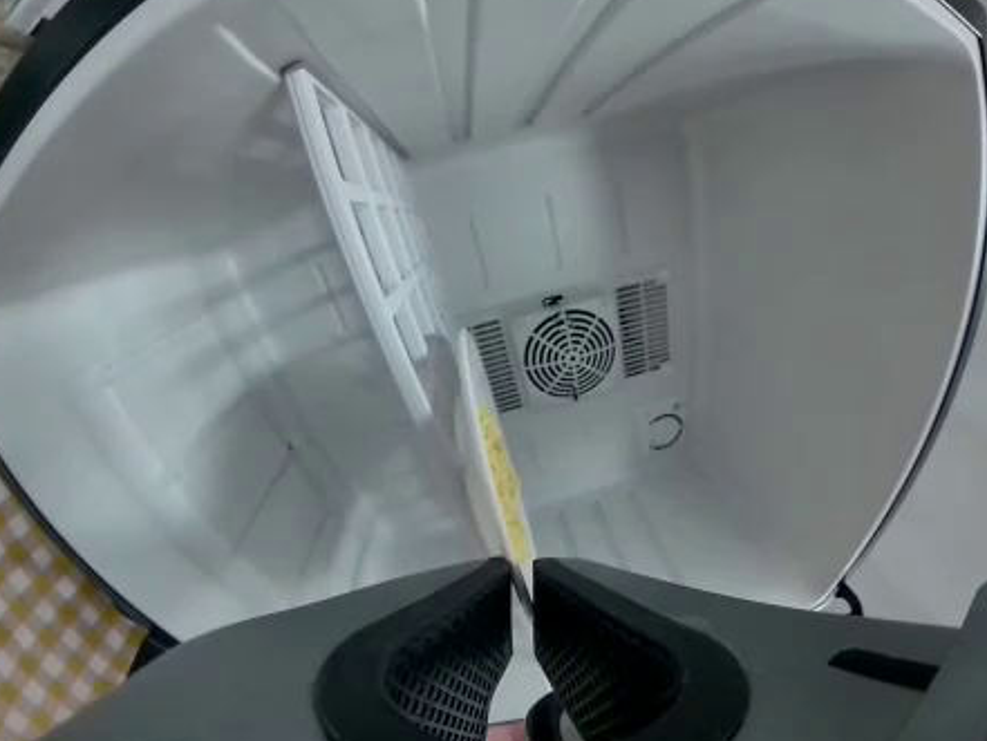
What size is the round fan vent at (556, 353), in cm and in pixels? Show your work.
Actual size ≈ 7.9 cm
Edge pixels: (524, 353), (614, 353)
Size in pixels = 614 − 524 = 90 px
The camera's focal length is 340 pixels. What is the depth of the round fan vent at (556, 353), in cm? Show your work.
Distance = focal length × actual size ÷ size in pixels = 340 × 7.9 ÷ 90 = 29.8 cm
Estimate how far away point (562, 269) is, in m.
0.25
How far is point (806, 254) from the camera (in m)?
0.15
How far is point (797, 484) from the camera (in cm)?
21.1
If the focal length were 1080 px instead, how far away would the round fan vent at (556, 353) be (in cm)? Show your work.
Distance = focal length × actual size ÷ size in pixels = 1080 × 7.9 ÷ 90 = 94.8 cm
